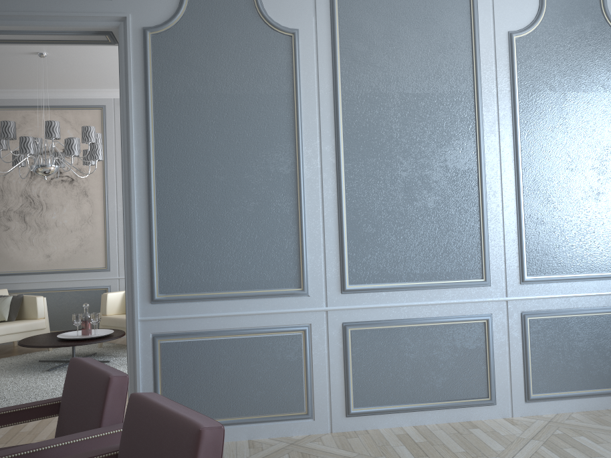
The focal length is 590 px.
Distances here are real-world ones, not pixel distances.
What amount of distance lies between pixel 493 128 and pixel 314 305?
142cm

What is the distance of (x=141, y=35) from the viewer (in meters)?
3.10

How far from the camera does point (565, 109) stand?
339 centimetres

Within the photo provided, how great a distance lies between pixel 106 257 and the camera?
6.57 metres

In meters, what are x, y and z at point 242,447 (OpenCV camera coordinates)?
(-0.32, 1.11, 3.03)

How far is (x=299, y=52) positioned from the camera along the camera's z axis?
320 centimetres

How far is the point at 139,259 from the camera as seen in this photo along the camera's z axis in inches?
121

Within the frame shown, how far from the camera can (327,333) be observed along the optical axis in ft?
10.5

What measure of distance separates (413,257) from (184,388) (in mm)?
1402

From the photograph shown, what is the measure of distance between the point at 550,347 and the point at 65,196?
523cm

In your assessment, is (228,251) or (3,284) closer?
(228,251)

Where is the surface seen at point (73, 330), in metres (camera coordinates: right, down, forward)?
(-2.20, 0.96, 5.66)

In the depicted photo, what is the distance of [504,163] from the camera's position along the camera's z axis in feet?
11.0

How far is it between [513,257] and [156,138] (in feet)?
6.78

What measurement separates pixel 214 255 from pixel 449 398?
1.51m

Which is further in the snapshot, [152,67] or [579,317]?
[579,317]

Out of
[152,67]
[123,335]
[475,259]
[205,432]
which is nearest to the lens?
[205,432]

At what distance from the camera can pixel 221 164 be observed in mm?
3140

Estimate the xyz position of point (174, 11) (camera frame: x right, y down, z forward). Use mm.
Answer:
(-694, -1149, 3118)

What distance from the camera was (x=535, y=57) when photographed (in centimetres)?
337

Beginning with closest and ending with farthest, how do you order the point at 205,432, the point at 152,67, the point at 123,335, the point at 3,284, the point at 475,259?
the point at 205,432 → the point at 152,67 → the point at 475,259 → the point at 123,335 → the point at 3,284

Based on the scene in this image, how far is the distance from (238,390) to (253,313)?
405 millimetres

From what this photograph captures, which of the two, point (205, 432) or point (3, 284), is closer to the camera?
point (205, 432)
